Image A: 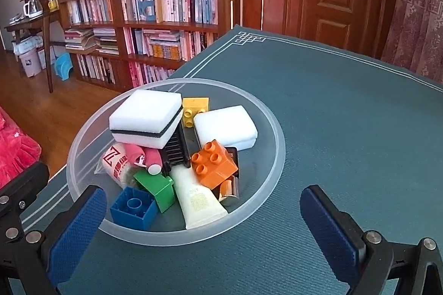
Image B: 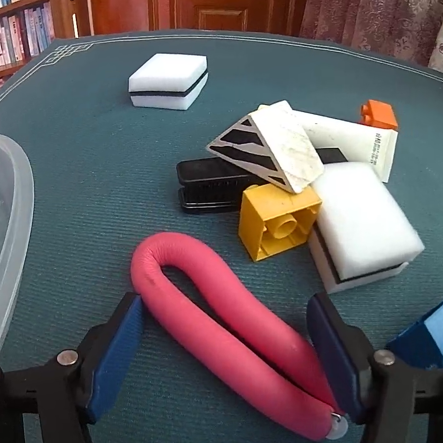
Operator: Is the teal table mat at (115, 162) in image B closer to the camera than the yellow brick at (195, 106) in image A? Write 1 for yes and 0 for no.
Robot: 1
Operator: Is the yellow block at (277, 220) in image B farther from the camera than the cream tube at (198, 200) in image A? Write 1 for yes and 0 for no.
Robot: 0
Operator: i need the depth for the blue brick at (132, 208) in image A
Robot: Roughly 17.5 cm
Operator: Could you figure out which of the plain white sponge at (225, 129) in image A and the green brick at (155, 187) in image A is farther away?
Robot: The plain white sponge
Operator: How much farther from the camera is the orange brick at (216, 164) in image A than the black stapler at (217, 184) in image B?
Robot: 5.3 cm
